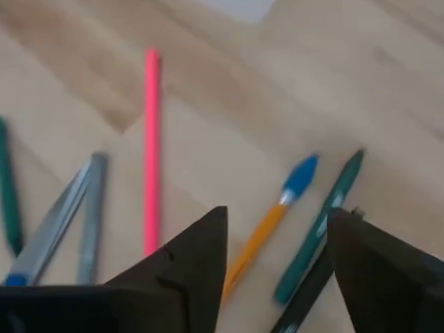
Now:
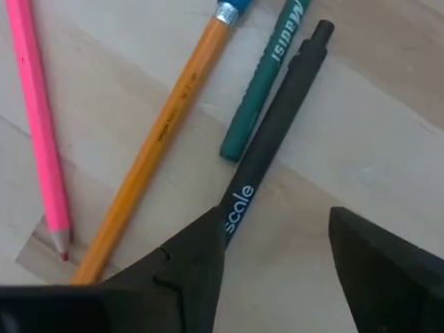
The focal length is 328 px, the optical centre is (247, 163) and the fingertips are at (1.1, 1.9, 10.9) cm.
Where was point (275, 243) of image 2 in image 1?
out of view
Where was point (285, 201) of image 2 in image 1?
out of view
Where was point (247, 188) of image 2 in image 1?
[291, 325]
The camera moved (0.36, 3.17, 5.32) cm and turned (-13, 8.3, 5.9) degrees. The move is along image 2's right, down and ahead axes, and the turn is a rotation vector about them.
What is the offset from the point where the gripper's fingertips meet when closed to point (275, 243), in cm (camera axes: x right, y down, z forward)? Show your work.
Same point in image 1: out of view, so can't triangulate
Depth ≈ 12.3 cm
Right of the camera = (x - centre x) × depth / focal length = (275 - 247) × 12.3 / 328 = 1.1 cm
Down from the camera = (y - centre y) × depth / focal length = (243 - 163) × 12.3 / 328 = 3.0 cm
From the fingertips = (right, down, depth) - fingertips = (1.1, 3.0, 12.3) - (1.1, 1.9, 10.9) = (0.0, 1.1, 1.4) cm
Between the fingers? maybe
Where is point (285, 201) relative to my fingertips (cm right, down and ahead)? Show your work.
Same point in image 1: out of view, so can't triangulate
Depth ≈ 12.2 cm
Right of the camera = (x - centre x) × depth / focal length = (285 - 247) × 12.2 / 328 = 1.4 cm
Down from the camera = (y - centre y) × depth / focal length = (201 - 163) × 12.2 / 328 = 1.4 cm
From the fingertips = (right, down, depth) - fingertips = (1.4, 1.4, 12.2) - (1.1, 1.9, 10.9) = (0.3, -0.5, 1.3) cm
Between the fingers? maybe
